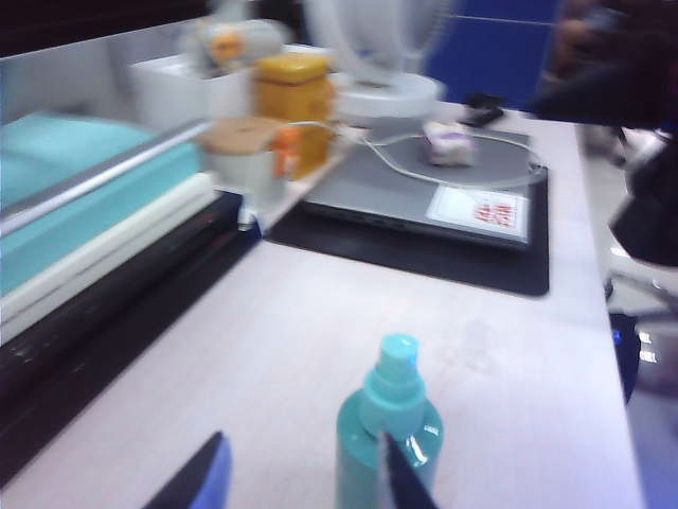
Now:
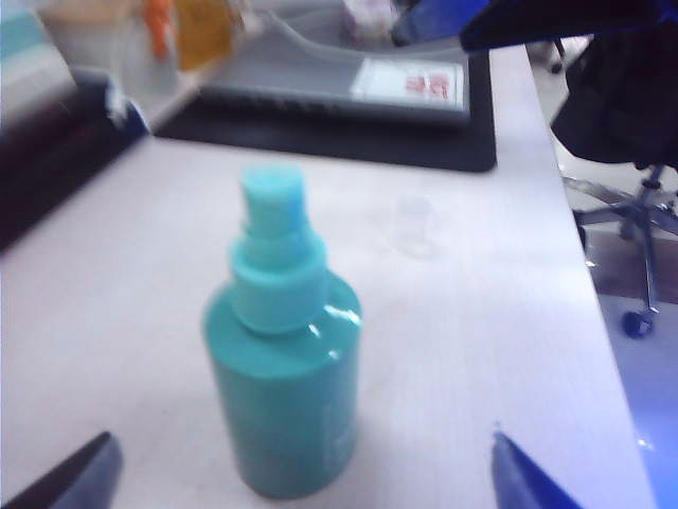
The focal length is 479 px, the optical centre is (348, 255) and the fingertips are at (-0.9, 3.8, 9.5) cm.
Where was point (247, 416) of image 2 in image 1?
[357, 492]
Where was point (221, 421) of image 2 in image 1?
[334, 493]
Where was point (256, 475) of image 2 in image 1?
out of view
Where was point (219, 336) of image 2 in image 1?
[349, 436]
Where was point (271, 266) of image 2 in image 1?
[394, 399]
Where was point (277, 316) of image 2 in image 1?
[391, 430]
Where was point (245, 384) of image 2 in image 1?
[364, 471]
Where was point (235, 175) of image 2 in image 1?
[330, 281]
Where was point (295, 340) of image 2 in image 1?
[399, 445]
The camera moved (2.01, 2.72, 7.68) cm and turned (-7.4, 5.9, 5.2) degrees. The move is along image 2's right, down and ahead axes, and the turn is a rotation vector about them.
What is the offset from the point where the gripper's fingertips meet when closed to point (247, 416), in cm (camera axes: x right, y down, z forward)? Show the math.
Same point in image 1: (357, 492)
Lens distortion: small
Without the rotation = (357, 492) rotated by (7.4, -5.9, -5.2) degrees = (326, 420)
Shift in x = 326 - 247 = 79 px
Pixels from centre = 326 - 348 = -22 px
Depth = (focal length * move right - pixels from centre * move ahead) / shift = (479 * 2.01 - (-22) * 7.68) / 79 = (962.79 - (-168.96)) / 79 = 1131.75 / 79 = 14.3 cm
Right of the camera = (x - centre x) * depth / focal length = (247 - 348) * 14.3 / 479 = -3.0 cm
Down from the camera = (y - centre y) * depth / focal length = (416 - 255) * 14.3 / 479 = 4.8 cm
From the fingertips = (right, down, depth) - fingertips = (-3.0, 4.8, 14.3) - (-0.9, 3.8, 9.5) = (-2.1, 1.0, 4.8) cm
Between the fingers? no
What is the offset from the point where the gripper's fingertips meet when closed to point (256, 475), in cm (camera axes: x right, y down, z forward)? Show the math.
Same point in image 1: out of view, so can't triangulate
Depth by eye ≈ 15.8 cm
Right of the camera = (x - centre x) * depth / focal length = (256 - 348) * 15.8 / 479 = -3.0 cm
Down from the camera = (y - centre y) * depth / focal length = (475 - 255) * 15.8 / 479 = 7.3 cm
From the fingertips = (right, down, depth) - fingertips = (-3.0, 7.3, 15.8) - (-0.9, 3.8, 9.5) = (-2.1, 3.5, 6.3) cm
Between the fingers? no
